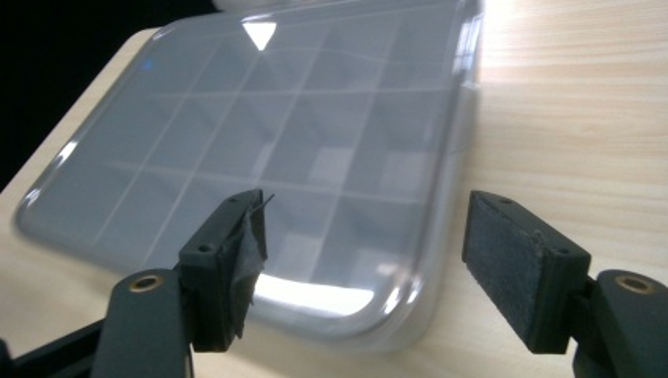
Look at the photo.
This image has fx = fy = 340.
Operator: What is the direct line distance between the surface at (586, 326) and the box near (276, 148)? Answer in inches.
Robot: 7.8
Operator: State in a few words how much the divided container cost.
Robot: Can't tell from the photo
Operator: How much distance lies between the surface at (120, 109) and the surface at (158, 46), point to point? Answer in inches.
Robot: 3.4
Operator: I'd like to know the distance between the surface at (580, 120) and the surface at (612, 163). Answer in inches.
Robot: 1.5
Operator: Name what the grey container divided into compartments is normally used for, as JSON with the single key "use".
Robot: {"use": "storing and sorting small items"}
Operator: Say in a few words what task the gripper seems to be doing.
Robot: Possibly reaching for a container
